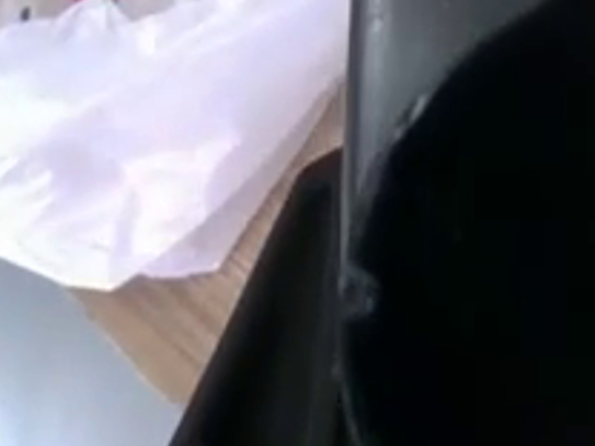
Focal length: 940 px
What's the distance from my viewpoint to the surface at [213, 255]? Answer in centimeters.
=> Close to 29.2 centimeters.
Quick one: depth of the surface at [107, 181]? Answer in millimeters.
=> That's 264 millimeters.
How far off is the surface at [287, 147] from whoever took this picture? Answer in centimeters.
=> Somewhere near 26.3 centimeters.
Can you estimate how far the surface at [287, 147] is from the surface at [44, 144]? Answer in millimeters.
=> roughly 63 millimeters
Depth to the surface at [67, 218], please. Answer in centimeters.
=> 27.4 centimeters, roughly.
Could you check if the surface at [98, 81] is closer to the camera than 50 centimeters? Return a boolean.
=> True
